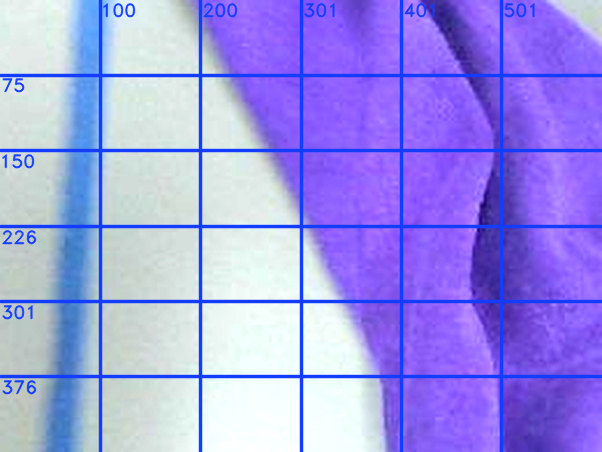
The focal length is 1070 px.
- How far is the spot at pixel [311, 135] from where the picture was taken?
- Roughly 11.4 in.
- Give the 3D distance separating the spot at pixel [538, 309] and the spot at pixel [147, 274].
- About 4.3 in apart.
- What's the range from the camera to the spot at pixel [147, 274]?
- 12.0 in.
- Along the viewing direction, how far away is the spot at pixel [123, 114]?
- The depth is 11.9 in.
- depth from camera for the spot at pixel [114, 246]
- Approximately 12.0 in.
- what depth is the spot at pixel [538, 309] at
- Approximately 10.6 in.
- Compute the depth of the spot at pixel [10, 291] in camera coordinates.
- 12.1 in.
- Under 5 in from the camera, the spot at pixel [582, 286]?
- No
